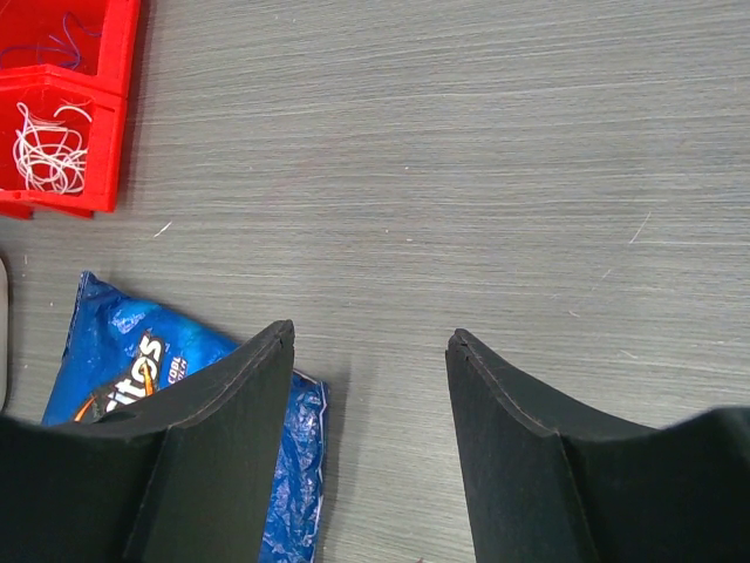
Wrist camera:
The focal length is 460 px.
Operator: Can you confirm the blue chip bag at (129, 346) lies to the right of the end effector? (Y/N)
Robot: N
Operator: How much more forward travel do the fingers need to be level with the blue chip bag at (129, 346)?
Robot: 14 centimeters forward.
